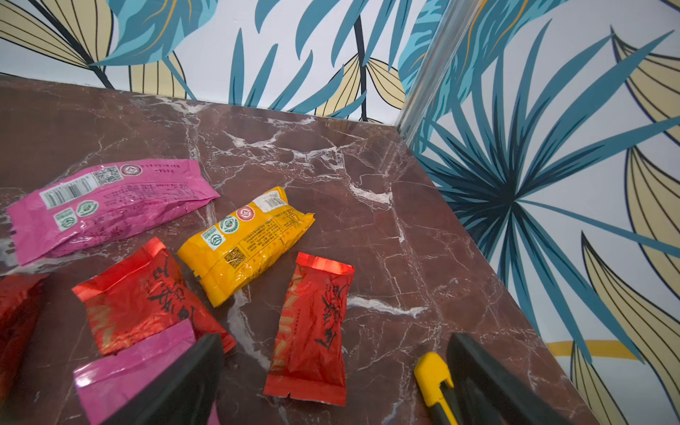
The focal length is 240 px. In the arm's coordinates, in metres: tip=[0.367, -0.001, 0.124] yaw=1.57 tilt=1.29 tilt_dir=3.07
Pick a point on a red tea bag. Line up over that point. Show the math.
Red tea bag: at (305, 375)
Where the gripper would land: (299, 399)
Error right in the image ~ 0.002 m
Error up in the image ~ 0.012 m
Image right, in the arm's axes = (cos(yaw), sin(yaw)) = (cos(1.57), sin(1.57)) = (0.001, 1.000)
Image up, in the arm's axes = (-sin(yaw), cos(yaw)) = (-1.000, 0.001)
Move = error right * image right + error up * image up = 0.002 * (0.001, 1.000) + 0.012 * (-1.000, 0.001) = (-0.012, 0.002) m
Target = tip + move = (0.367, -0.001) + (-0.012, 0.002) = (0.355, 0.001) m
Distance to move = sqrt((-0.012)**2 + 0.002**2) = 0.012 m
Lined up before moving (within 0.02 m)? 0.012 < 0.02, so yes
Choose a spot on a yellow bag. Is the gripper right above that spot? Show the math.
Yellow bag: at (227, 254)
Where the gripper would land: (299, 399)
Error right in the image ~ -0.071 m
Error up in the image ~ 0.082 m
Image right, in the arm's axes = (cos(yaw), sin(yaw)) = (cos(1.57), sin(1.57)) = (0.001, 1.000)
Image up, in the arm's axes = (-sin(yaw), cos(yaw)) = (-1.000, 0.001)
Move = error right * image right + error up * image up = -0.071 * (0.001, 1.000) + 0.082 * (-1.000, 0.001) = (-0.082, -0.071) m
Target = tip + move = (0.367, -0.001) + (-0.082, -0.071) = (0.285, -0.072) m
Distance to move = sqrt((-0.082)**2 + (-0.071)**2) = 0.108 m
Lined up (within 0.02 m)? 0.108 >= 0.02, so no
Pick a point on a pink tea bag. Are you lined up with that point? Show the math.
Pink tea bag: at (114, 199)
Where the gripper would land: (299, 399)
Error right in the image ~ -0.167 m
Error up in the image ~ 0.109 m
Image right, in the arm's axes = (cos(yaw), sin(yaw)) = (cos(1.57), sin(1.57)) = (0.001, 1.000)
Image up, in the arm's axes = (-sin(yaw), cos(yaw)) = (-1.000, 0.001)
Move = error right * image right + error up * image up = -0.167 * (0.001, 1.000) + 0.109 * (-1.000, 0.001) = (-0.109, -0.167) m
Target = tip + move = (0.367, -0.001) + (-0.109, -0.167) = (0.258, -0.168) m
Distance to move = sqrt((-0.109)**2 + (-0.167)**2) = 0.199 m
Lined up (within 0.02 m)? 0.199 >= 0.02, so no
